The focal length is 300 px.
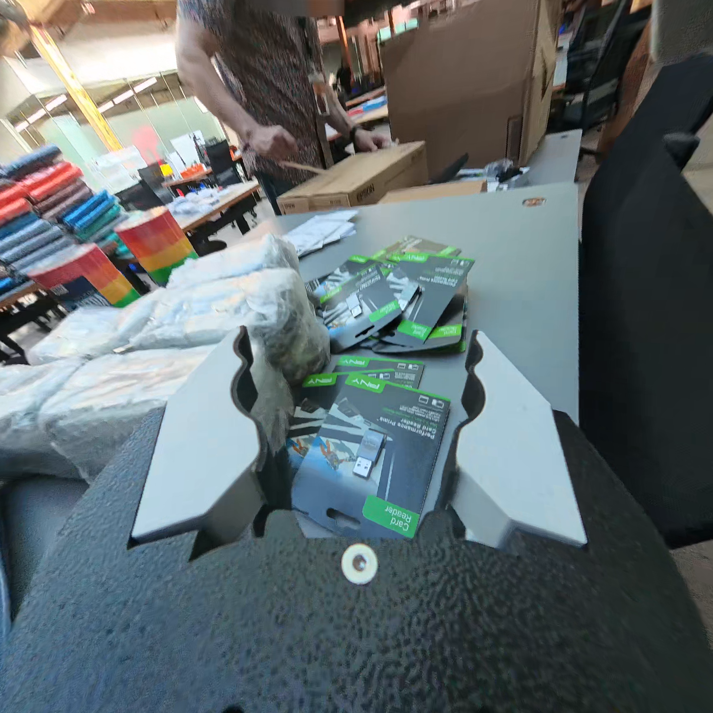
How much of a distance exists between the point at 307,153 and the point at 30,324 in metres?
2.887

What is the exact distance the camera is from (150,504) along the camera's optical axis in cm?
6.2

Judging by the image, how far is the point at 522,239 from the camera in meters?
0.440

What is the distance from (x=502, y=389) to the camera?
9.4cm

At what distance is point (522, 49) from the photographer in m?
0.959

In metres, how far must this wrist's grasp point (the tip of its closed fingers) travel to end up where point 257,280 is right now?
0.189

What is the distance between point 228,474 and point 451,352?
0.281 metres

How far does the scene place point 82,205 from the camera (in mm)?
1538

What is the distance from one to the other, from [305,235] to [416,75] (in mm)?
1042

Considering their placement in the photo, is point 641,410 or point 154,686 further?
point 641,410

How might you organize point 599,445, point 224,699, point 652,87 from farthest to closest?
point 652,87, point 599,445, point 224,699

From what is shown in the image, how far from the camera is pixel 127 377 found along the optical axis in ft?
0.804

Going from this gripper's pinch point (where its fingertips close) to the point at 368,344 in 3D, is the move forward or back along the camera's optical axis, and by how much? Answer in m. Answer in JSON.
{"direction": "forward", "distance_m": 0.201}

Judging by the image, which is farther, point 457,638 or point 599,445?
point 599,445

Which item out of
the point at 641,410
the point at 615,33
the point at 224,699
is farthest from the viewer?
the point at 615,33

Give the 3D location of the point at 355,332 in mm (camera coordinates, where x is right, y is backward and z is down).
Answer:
(-1, -364, -29)

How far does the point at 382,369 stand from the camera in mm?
306

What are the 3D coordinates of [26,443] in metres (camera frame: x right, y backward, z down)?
(-0.275, -0.250, 0.072)

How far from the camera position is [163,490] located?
0.064m

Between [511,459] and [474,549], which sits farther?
[511,459]

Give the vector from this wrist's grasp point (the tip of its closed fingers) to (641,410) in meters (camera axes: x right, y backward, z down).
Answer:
(0.240, -0.100, 0.060)

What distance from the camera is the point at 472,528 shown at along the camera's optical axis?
70 millimetres

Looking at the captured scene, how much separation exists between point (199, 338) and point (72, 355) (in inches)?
6.61

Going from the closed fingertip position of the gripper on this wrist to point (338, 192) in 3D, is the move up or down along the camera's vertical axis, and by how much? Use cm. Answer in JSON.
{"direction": "up", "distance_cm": 49.6}

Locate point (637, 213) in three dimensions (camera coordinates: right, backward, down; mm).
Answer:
(347, -370, -177)

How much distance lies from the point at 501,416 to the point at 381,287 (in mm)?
322

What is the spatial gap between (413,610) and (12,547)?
0.415m
